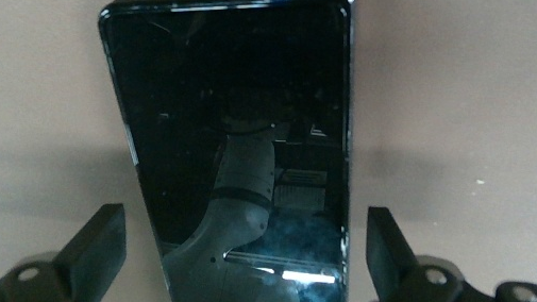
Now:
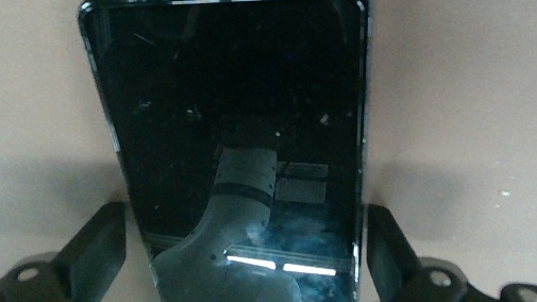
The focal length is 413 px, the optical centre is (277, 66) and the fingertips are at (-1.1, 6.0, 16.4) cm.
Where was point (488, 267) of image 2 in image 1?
[468, 252]
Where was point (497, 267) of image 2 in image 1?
[476, 252]
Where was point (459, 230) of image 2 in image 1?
[440, 216]
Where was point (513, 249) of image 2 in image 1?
[489, 234]
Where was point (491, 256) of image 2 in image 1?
[470, 241]
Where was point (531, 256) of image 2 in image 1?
[506, 241]
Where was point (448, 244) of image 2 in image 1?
[430, 229]
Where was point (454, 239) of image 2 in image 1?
[436, 225]
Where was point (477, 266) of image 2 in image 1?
[458, 251]
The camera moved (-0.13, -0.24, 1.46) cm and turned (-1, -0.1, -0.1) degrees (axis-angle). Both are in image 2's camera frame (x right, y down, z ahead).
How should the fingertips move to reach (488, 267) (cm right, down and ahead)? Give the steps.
In image 1: (468, 252)
Lens distortion: small
Without the rotation = (468, 252) rotated by (1, 0.1, 0.1) degrees = (467, 244)
Shift in y = 244 − 267 = -23 px
Pixels from centre = 244 − 66 = 178 px
Depth = (focal length × move down − pixels from centre × move ahead) / shift = (413 × (-0.24) − 178 × 1.46) / (-23) = (-99.12 − 259.88) / (-23) = -359 / (-23) = 15.6 cm
Right of the camera ≈ 8.1 cm
Down from the camera ≈ 7.7 cm
From the fingertips = (right, down, depth) − fingertips = (8.1, 7.7, 15.6) − (-1.1, 6.0, 16.4) = (9.2, 1.7, -0.8) cm
Is that point where the fingertips would close? no
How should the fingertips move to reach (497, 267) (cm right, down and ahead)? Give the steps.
In image 1: (476, 252)
Lens distortion: small
Without the rotation = (476, 252) rotated by (1, 0.1, 0.1) degrees = (475, 244)
Shift in y = 244 − 267 = -23 px
Pixels from centre = 244 − 66 = 178 px
Depth = (focal length × move down − pixels from centre × move ahead) / shift = (413 × (-0.24) − 178 × 1.46) / (-23) = (-99.12 − 259.88) / (-23) = -359 / (-23) = 15.6 cm
Right of the camera = (x − centre x) × depth / focal length = (497 − 277) × 15.6 / 413 = 8.3 cm
Down from the camera = (y − centre y) × depth / focal length = (267 − 66) × 15.6 / 413 = 7.6 cm
From the fingertips = (right, down, depth) − fingertips = (8.3, 7.6, 15.6) − (-1.1, 6.0, 16.4) = (9.4, 1.6, -0.8) cm
Is that point where the fingertips would close? no
